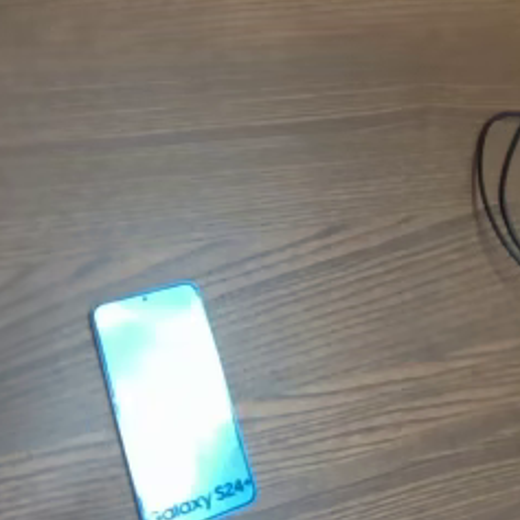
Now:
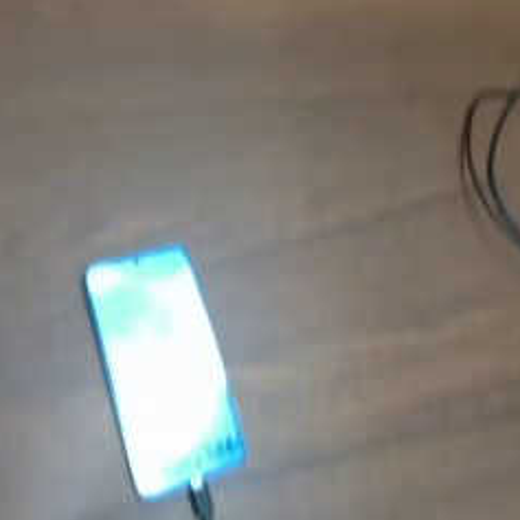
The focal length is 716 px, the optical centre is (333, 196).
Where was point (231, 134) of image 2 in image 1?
[240, 161]
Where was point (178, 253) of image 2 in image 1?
[188, 289]
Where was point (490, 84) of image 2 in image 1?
[502, 105]
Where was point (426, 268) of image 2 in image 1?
[437, 297]
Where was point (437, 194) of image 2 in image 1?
[448, 220]
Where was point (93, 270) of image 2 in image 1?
[101, 308]
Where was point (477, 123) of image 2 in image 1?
[488, 147]
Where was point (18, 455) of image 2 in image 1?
[26, 496]
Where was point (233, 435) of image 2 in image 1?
[243, 475]
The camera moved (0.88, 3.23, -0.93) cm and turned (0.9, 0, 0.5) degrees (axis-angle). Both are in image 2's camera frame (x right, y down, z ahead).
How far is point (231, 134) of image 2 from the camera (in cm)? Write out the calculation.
In image 1: (240, 161)
Lens distortion: small
With the camera's turn undone = (240, 161) rotated by (-0.9, 0, -0.5) degrees = (240, 173)
Disparity in y = 173 - 134 = 39 px
Pixels from centre = 173 - 196 = -23 px
Depth = (focal length * move down - pixels from centre * move ahead) / disparity = (716 * 3.23 - (-23) * (-0.93)) / 39 = (2312.68 - 21.39) / 39 = 2291.29 / 39 = 58.8 cm
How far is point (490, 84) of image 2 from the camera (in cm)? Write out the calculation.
In image 1: (502, 105)
Lens distortion: small
With the camera's turn undone = (502, 105) rotated by (-0.9, 0, -0.5) degrees = (501, 115)
Disparity in y = 115 - 84 = 31 px
Pixels from centre = 115 - 196 = -81 px
Depth = (focal length * move down - pixels from centre * move ahead) / disparity = (716 * 3.23 - (-81) * (-0.93)) / 31 = (2312.68 - 75.33) / 31 = 2237.35 / 31 = 72.2 cm
